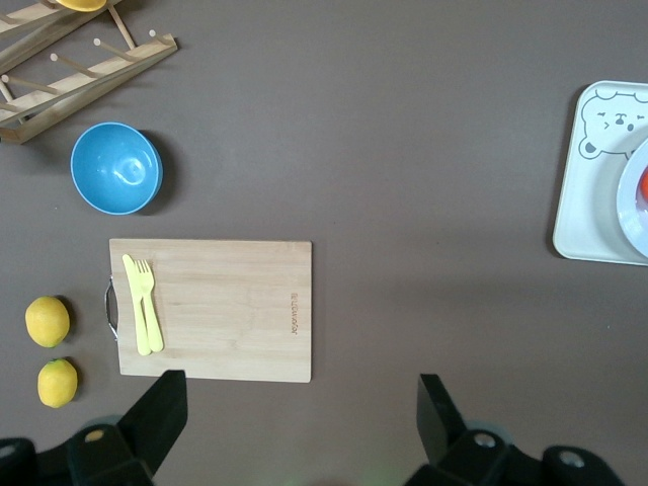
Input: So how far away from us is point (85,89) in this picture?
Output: Around 0.574 m.
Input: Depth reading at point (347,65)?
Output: Around 0.588 m.
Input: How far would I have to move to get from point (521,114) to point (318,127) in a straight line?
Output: Around 0.309 m.
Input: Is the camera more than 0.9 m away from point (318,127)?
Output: No.
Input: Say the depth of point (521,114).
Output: Around 0.590 m.
